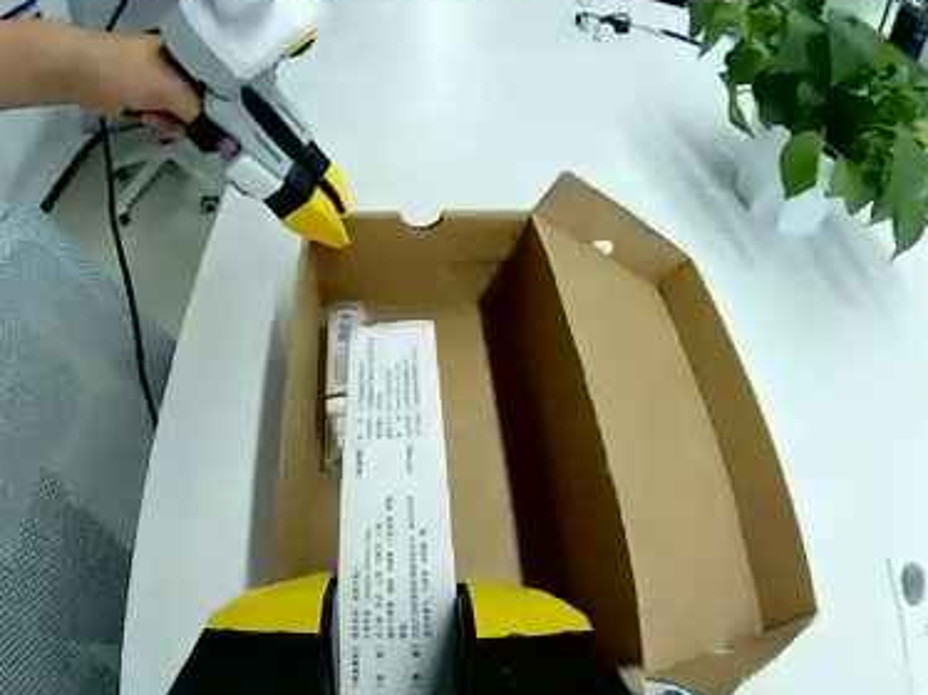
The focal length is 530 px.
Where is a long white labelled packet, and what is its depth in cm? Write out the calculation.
Location: (398, 510)
Opposite edges: (341, 522), (450, 522)
Size in the image = 450 - 341 = 109 px
True size ≈ 2.6 cm
Distance from the camera = focal length · true size / size in the image = 530 · 2.6 / 109 = 12.6 cm
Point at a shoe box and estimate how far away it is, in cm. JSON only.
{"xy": [596, 438], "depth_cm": 24.5}
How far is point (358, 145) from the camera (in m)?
0.562
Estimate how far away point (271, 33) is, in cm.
23.7
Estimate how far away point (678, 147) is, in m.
0.602
